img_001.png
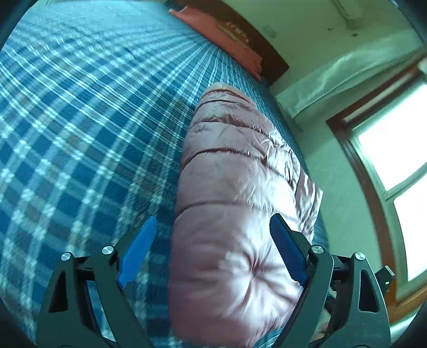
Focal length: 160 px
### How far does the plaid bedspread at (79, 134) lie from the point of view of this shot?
128 millimetres

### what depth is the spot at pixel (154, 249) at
140 millimetres

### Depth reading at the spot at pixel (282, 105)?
863 millimetres

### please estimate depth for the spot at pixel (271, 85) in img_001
1504 millimetres

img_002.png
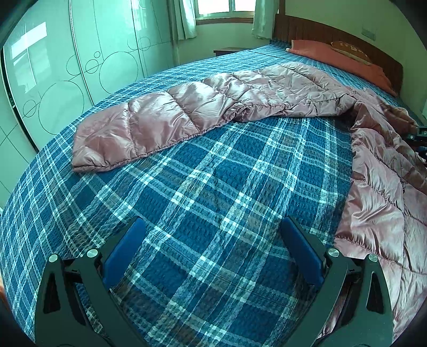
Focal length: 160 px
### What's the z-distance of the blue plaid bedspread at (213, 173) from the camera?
125 millimetres

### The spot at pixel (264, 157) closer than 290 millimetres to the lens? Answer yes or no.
yes

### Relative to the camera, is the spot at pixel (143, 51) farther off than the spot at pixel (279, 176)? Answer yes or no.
yes

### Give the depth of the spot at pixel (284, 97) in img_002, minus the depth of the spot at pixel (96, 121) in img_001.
43 millimetres

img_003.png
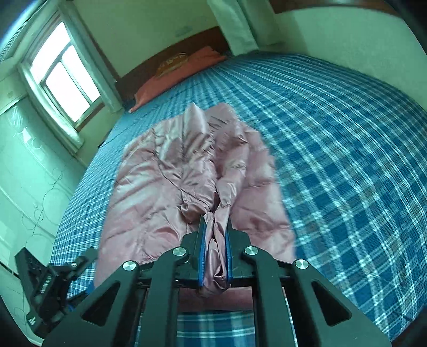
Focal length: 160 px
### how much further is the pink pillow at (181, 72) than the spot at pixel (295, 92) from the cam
726 millimetres

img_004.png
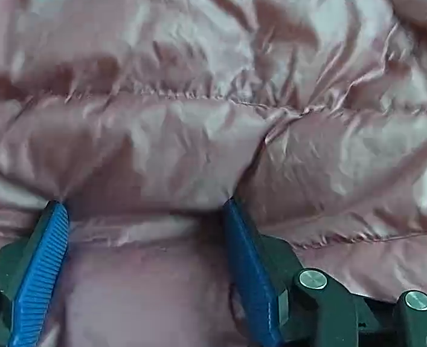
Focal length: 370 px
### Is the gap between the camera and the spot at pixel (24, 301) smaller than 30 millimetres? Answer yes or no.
no

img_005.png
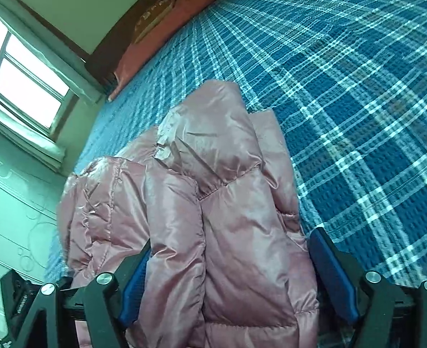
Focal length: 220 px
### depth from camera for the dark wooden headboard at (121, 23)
1194 millimetres

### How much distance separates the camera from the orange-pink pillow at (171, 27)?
942 millimetres

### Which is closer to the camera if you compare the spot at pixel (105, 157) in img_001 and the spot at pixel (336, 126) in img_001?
the spot at pixel (105, 157) in img_001

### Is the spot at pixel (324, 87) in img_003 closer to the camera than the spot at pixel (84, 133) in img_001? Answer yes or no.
no

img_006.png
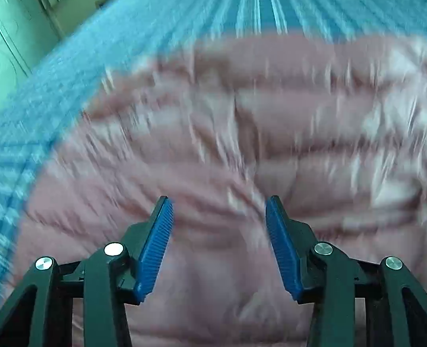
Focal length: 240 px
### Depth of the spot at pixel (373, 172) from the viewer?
141 millimetres

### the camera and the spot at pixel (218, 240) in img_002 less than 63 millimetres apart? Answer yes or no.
no

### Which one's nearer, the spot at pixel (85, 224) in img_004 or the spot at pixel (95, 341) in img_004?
the spot at pixel (95, 341) in img_004

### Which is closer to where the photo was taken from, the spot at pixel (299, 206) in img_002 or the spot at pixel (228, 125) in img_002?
the spot at pixel (299, 206) in img_002

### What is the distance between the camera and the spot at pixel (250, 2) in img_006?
385 millimetres

